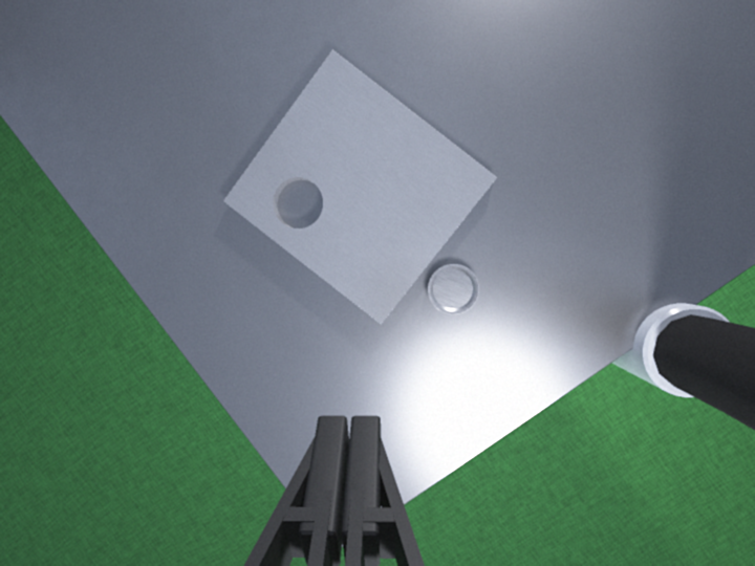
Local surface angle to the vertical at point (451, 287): 90°
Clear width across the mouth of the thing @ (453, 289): 4.9 cm
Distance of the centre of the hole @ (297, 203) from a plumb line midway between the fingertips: 13.3 cm
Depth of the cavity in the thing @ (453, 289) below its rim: 0.7 cm
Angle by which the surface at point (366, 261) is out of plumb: 90°
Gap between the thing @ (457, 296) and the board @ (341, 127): 1.0 cm
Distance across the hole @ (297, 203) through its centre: 5.1 cm
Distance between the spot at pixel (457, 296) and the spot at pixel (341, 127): 20.5 cm
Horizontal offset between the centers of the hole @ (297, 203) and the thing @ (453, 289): 17.9 cm
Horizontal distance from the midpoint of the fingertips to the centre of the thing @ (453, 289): 6.3 cm
